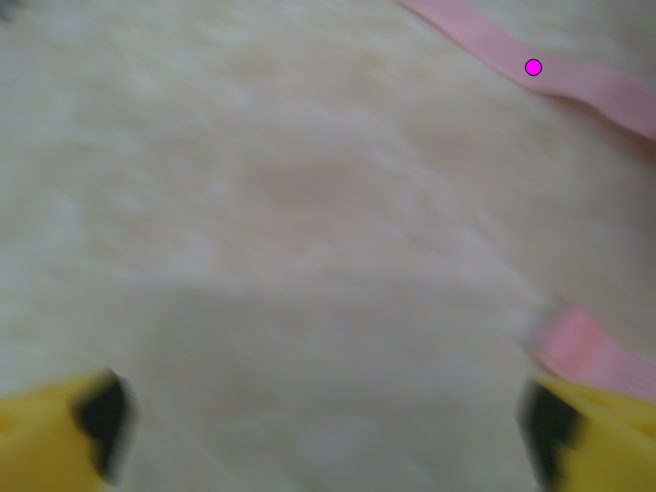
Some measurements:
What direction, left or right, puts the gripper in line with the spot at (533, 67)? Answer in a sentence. In this image, the spot at (533, 67) sits on the gripper's right.
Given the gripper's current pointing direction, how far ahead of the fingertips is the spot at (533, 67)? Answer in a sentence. In the pointing direction, the distance still to close between the jaws and the spot at (533, 67) is 161 millimetres.
